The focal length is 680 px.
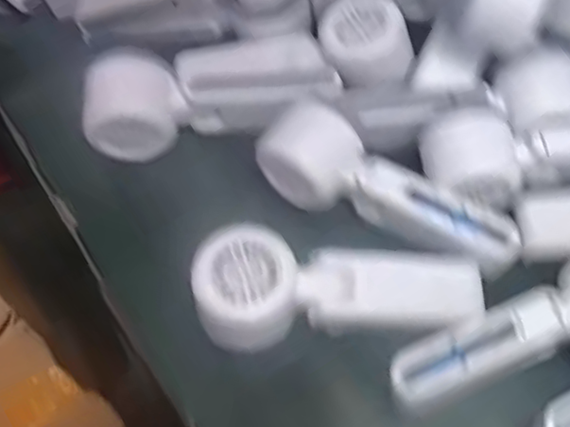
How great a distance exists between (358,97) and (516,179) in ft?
0.382

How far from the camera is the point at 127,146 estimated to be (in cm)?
46.8

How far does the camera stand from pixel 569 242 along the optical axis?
39.5 centimetres

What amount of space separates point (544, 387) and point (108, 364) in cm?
98.0

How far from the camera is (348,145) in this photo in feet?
1.379

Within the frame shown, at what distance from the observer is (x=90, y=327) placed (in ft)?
3.905

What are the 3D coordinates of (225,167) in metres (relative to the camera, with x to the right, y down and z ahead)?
(-0.042, -0.034, 0.501)

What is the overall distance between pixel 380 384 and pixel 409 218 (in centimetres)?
10.0

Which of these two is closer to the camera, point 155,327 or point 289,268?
point 289,268

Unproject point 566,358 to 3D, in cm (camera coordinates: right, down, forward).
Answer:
(15.4, 7.9, 36.3)

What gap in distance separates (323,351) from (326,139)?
129 millimetres

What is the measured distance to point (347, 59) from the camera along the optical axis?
46.0 cm

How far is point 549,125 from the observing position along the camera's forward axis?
0.418 m

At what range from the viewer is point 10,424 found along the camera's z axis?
69.8cm

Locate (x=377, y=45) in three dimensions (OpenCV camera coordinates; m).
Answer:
(0.063, -0.113, 0.453)

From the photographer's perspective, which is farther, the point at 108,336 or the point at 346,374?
the point at 108,336

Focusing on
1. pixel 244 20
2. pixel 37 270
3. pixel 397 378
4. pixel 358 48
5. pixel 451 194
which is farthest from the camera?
pixel 37 270

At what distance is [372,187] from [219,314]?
0.388 ft

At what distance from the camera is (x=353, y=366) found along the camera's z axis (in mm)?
379

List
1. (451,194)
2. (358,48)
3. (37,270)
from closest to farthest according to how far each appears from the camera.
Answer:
(451,194) < (358,48) < (37,270)

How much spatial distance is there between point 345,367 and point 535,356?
0.104 metres

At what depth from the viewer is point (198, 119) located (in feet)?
1.521

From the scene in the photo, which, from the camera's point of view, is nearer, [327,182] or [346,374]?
[346,374]
